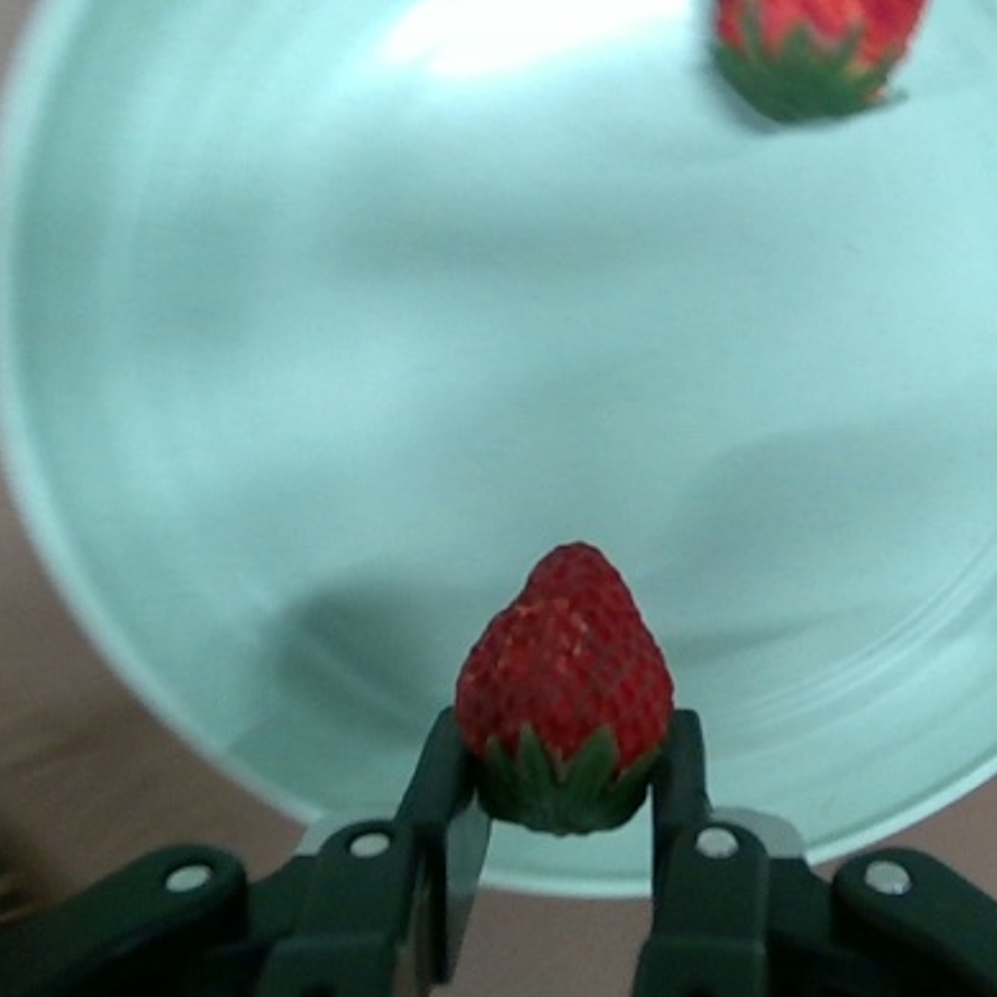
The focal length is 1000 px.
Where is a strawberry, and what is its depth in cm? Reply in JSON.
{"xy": [565, 683], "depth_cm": 13.5}
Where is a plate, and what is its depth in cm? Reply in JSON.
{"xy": [401, 272], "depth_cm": 16.6}
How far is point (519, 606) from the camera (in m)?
0.15
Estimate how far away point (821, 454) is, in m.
0.18
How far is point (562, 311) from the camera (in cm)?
17.1
